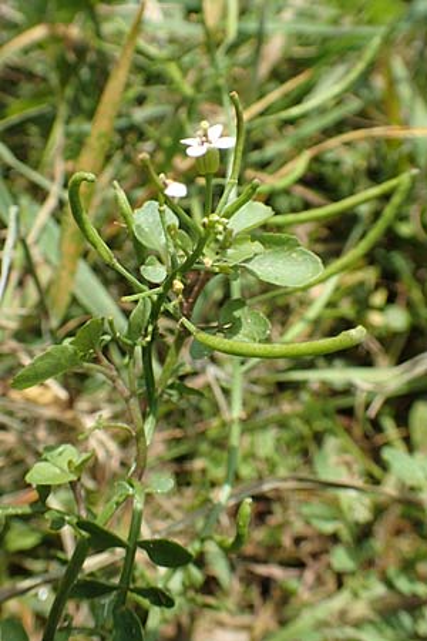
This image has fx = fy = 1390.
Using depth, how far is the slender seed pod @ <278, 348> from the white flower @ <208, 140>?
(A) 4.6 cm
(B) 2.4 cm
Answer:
B
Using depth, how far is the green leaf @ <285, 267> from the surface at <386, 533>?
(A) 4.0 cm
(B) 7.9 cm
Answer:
B
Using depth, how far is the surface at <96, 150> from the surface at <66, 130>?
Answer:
2.1 cm
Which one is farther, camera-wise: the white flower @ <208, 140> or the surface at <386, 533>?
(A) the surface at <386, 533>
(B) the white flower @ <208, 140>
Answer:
A
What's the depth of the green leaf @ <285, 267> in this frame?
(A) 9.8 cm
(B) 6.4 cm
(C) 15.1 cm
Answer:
C
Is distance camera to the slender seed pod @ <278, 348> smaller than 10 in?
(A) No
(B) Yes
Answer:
B
